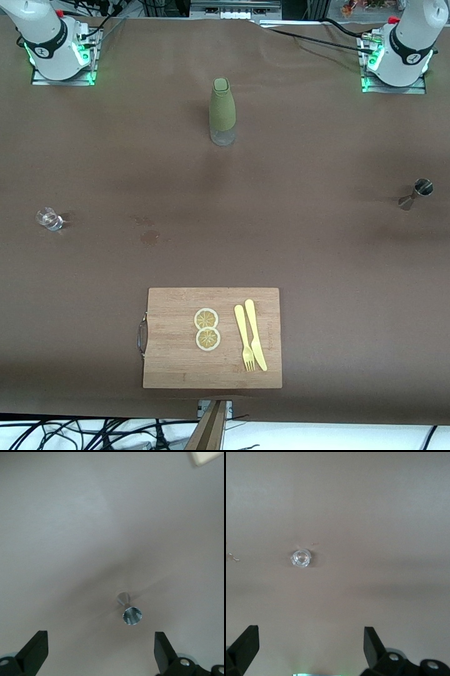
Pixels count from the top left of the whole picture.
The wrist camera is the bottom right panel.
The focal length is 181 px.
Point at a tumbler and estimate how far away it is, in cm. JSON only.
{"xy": [300, 558], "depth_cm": 55.5}
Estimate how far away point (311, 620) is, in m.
0.608
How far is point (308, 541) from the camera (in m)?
0.542
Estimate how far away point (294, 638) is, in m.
0.629
